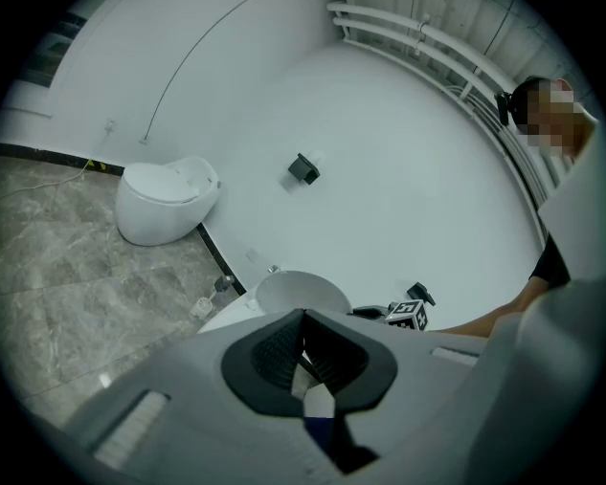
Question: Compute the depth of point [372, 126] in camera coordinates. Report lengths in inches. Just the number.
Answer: 32.4

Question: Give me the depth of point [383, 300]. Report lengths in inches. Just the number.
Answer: 34.3

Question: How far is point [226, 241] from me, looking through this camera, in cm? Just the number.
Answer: 115.4

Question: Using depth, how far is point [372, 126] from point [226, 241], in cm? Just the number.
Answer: 147.8

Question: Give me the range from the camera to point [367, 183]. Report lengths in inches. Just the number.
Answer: 34.2

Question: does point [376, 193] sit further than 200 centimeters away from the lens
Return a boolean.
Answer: False

